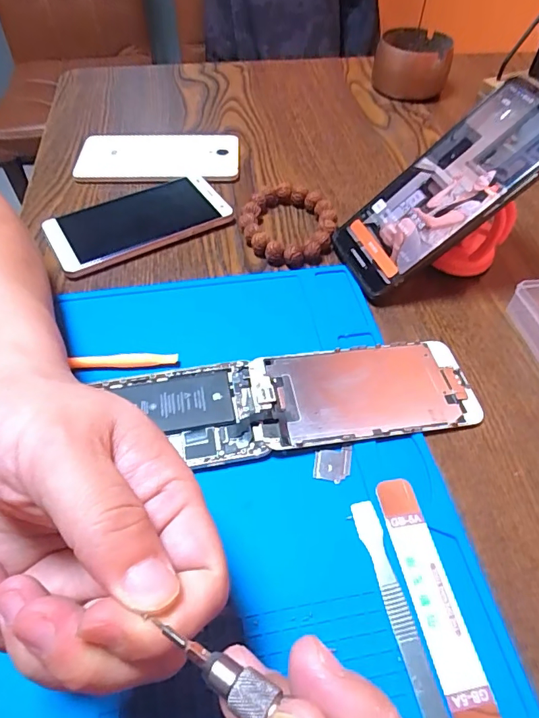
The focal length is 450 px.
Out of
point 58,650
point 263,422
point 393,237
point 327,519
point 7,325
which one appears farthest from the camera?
point 393,237

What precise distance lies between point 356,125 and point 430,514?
0.44m

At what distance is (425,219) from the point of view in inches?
12.52

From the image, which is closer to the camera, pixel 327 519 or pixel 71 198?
pixel 327 519

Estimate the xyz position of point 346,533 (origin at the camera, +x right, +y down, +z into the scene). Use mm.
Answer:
(39, 89, 230)

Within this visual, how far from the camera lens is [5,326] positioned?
0.21 m

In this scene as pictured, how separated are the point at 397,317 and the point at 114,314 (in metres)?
0.21

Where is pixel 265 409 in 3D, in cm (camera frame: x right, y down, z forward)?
(-0.2, 2.9, 26.1)

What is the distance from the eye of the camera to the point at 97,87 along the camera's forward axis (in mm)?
550

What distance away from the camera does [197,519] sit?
0.508 feet

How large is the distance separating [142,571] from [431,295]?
283mm

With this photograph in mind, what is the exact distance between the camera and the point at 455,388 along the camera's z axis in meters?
0.28

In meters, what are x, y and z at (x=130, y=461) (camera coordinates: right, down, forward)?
(-0.048, 0.036, 0.158)

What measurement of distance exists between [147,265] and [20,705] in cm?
27.2

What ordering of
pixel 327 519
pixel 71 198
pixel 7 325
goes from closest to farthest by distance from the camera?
pixel 7 325 → pixel 327 519 → pixel 71 198

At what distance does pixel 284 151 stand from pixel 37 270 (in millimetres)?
279

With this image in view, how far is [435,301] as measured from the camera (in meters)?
0.33

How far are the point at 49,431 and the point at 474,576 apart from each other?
0.662 feet

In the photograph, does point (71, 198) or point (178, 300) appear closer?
point (178, 300)

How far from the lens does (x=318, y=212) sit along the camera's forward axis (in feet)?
1.25

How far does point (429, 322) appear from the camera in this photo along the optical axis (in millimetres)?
321

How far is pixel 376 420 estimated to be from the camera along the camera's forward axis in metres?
0.26
